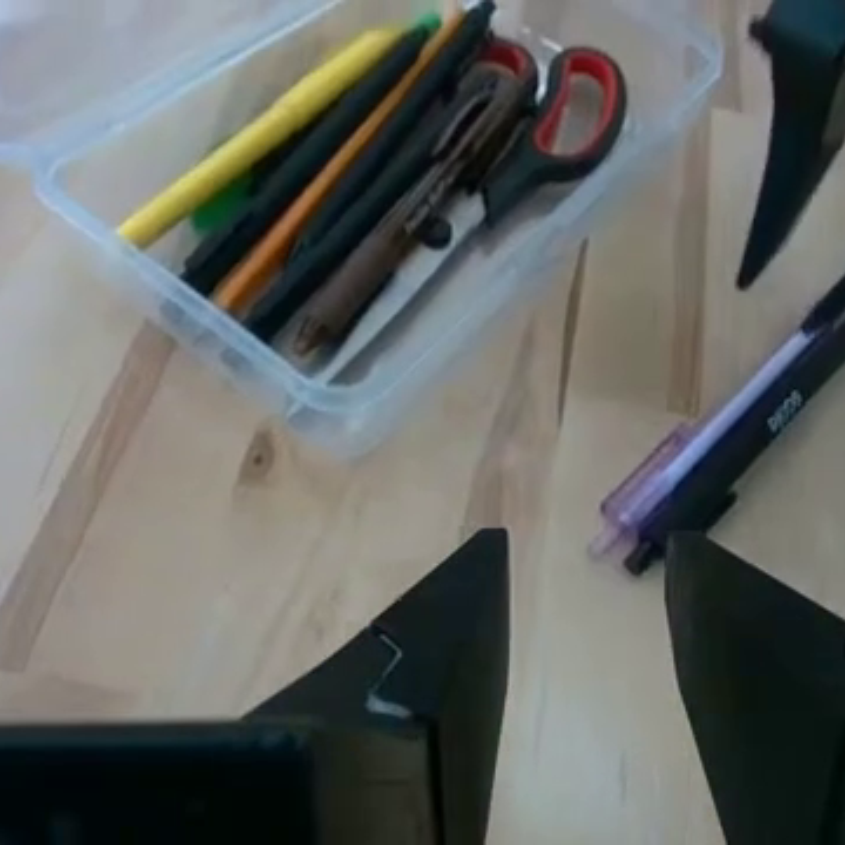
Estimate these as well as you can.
Q1. With pixel x growing to the right, is the x of the purple pen seen at <637, 501> minus the x of the orange pencil seen at <245, 282> positive or negative?
A1. positive

Q2. Does a tool sliding straight from the orange pencil seen at <245, 282> to the purple pen seen at <637, 501> move toward the image's left edge?
A2. no

